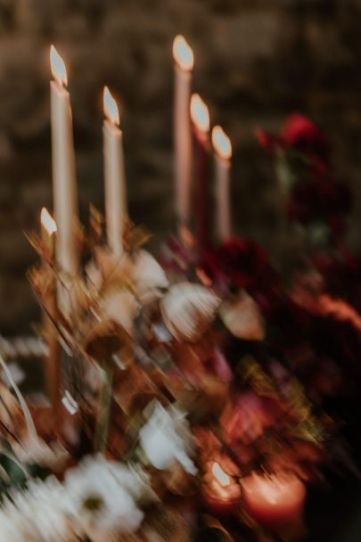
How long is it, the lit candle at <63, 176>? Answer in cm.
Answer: 27
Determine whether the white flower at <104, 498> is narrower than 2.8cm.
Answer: No
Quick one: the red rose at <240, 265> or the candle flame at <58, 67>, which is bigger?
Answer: red rose
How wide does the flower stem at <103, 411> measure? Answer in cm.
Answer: 1
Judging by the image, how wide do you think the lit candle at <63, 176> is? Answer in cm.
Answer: 2
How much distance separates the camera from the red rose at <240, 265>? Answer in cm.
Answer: 131
